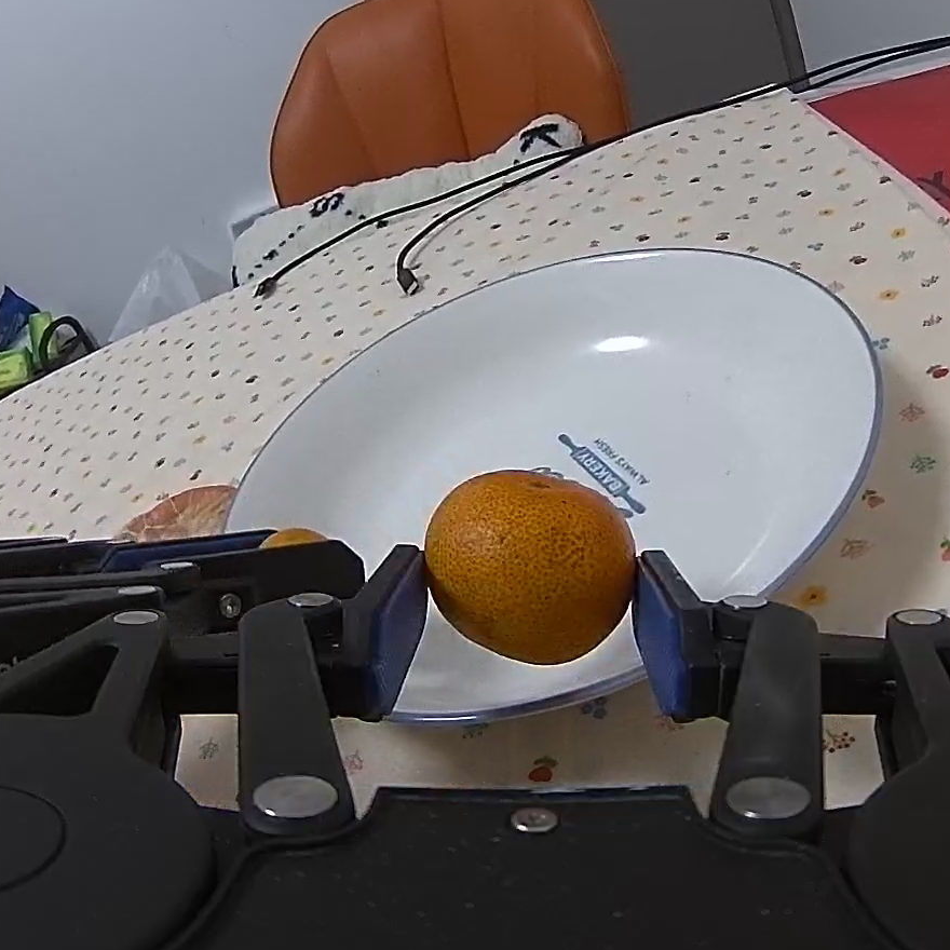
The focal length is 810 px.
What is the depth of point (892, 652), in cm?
8.4
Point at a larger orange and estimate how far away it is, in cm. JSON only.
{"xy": [531, 557], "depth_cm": 12.8}
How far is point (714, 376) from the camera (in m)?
0.27
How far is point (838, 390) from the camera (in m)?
0.21
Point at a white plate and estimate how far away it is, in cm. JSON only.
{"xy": [705, 387], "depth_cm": 27.0}
